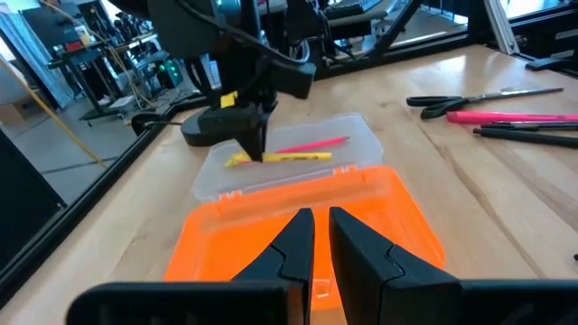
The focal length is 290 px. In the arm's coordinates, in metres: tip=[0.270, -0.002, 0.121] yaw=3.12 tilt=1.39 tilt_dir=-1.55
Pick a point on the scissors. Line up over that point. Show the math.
Scissors: pixel (440, 104)
Going straight down, the gripper lands: below the image
Offset right in the image ≈ 0.189 m
Offset up in the image ≈ 0.332 m
Image right, in the arm's axes = (cos(yaw), sin(yaw)) = (cos(3.12), sin(3.12)) = (-1.000, 0.022)
Image up, in the arm's axes = (-sin(yaw), cos(yaw)) = (-0.022, -1.000)
Move = offset right × image right + offset up × image up = 0.189 × (-1.000, 0.022) + 0.332 × (-0.022, -1.000) = (-0.196, -0.328) m
New position = tip + move = (0.270, -0.002) + (-0.196, -0.328) = (0.074, -0.330) m
Distance to move = √((-0.196)² + (-0.328)²) = 0.382 m
Lined up before moving (within 0.02 m)? 0.382 ≥ 0.02, so no
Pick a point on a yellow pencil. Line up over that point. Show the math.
Yellow pencil: pixel (318, 154)
Going straight down, the gripper lands: below the image
Offset right in the image ≈ -0.001 m
Offset up in the image ≈ 0.265 m
Image right, in the arm's axes = (cos(yaw), sin(yaw)) = (cos(3.12), sin(3.12)) = (-1.000, 0.022)
Image up, in the arm's axes = (-sin(yaw), cos(yaw)) = (-0.022, -1.000)
Move = offset right × image right + offset up × image up = -0.001 × (-1.000, 0.022) + 0.265 × (-0.022, -1.000) = (-0.005, -0.265) m
New position = tip + move = (0.270, -0.002) + (-0.005, -0.265) = (0.265, -0.267) m
Distance to move = √((-0.005)² + (-0.265)²) = 0.265 m
Lined up before moving (within 0.02 m)? 0.265 ≥ 0.02, so no
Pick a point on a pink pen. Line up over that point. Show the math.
Pink pen: pixel (462, 117)
Going straight down, the gripper lands: below the image
Offset right in the image ≈ 0.198 m
Offset up in the image ≈ 0.282 m
Image right, in the arm's axes = (cos(yaw), sin(yaw)) = (cos(3.12), sin(3.12)) = (-1.000, 0.022)
Image up, in the arm's axes = (-sin(yaw), cos(yaw)) = (-0.022, -1.000)
Move = offset right × image right + offset up × image up = 0.198 × (-1.000, 0.022) + 0.282 × (-0.022, -1.000) = (-0.204, -0.278) m
New position = tip + move = (0.270, -0.002) + (-0.204, -0.278) = (0.066, -0.280) m
Distance to move = √((-0.204)² + (-0.278)²) = 0.345 m
Lined up before moving (within 0.02 m)? 0.345 ≥ 0.02, so no
